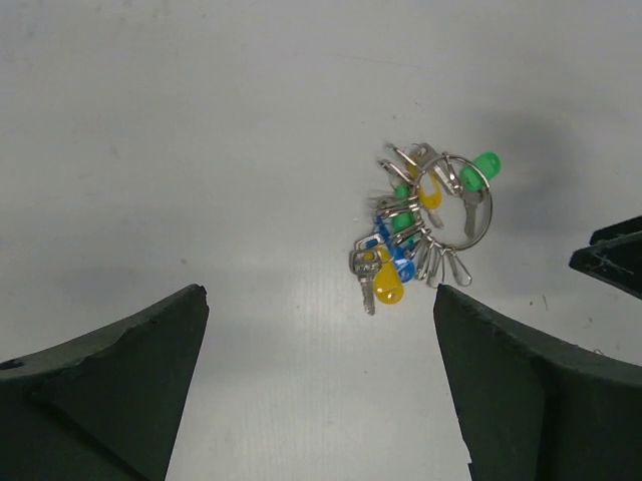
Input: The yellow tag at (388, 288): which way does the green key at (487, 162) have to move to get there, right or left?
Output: left
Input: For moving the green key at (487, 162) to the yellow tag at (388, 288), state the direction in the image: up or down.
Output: down
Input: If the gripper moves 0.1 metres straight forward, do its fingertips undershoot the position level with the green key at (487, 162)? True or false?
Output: True
